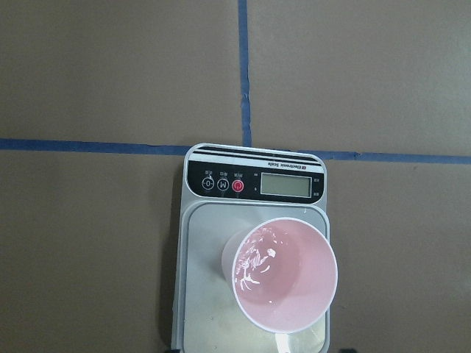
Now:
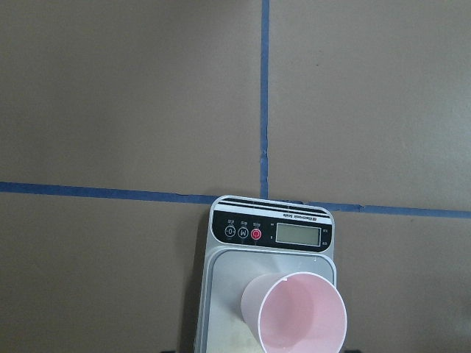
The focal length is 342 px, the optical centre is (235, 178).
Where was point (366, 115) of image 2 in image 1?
[361, 52]
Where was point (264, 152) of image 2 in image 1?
[245, 96]
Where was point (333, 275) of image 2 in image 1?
[326, 228]
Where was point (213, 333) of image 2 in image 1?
[191, 294]
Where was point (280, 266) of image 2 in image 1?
[266, 219]
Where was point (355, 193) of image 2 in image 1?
[351, 140]
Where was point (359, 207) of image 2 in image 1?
[355, 154]
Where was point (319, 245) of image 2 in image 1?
[309, 196]
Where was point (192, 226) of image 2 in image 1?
[166, 180]
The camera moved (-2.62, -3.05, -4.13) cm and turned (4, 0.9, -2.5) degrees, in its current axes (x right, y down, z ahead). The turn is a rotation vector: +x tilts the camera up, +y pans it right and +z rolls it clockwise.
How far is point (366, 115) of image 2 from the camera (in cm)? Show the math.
Match in image 1: (361, 52)
Lens distortion: small
Corrected for the turn = (361, 52) rotated by (-4, -0.9, 2.5) degrees = (357, 84)
Disparity in y = 84 - 115 = -31 px
Pixels from centre = 84 - 178 = -94 px
Depth = (focal length * move down - pixels from centre * move ahead) / disparity = (342 * (-3.05) - (-94) * (-4.13)) / (-31) = (-1043.1 - 388.22) / (-31) = -1431.32 / (-31) = 46.2 cm
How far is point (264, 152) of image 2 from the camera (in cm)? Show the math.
Match in image 1: (245, 96)
Lens distortion: small
Corrected for the turn = (245, 96) rotated by (-4, -0.9, 2.5) degrees = (243, 121)
Disparity in y = 121 - 152 = -31 px
Pixels from centre = 121 - 178 = -57 px
Depth = (focal length * move down - pixels from centre * move ahead) / disparity = (342 * (-3.05) - (-57) * (-4.13)) / (-31) = (-1043.1 - 235.41) / (-31) = -1278.51 / (-31) = 41.2 cm
